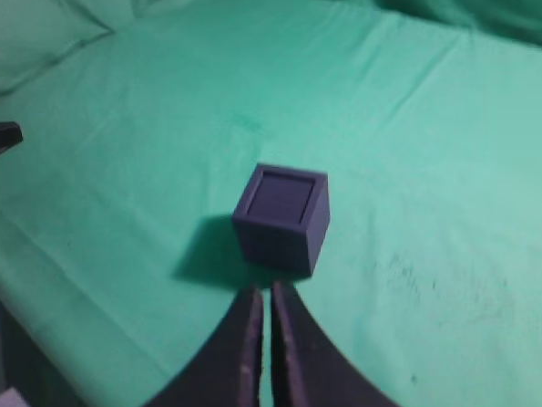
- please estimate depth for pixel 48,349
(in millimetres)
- About 484 mm.
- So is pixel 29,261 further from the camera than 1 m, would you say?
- No.
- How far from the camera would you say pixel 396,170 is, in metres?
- About 0.567 m.
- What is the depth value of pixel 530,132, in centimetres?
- About 57.1 cm.
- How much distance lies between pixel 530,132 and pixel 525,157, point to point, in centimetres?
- About 4.6 cm.
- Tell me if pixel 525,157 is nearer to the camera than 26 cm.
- No.
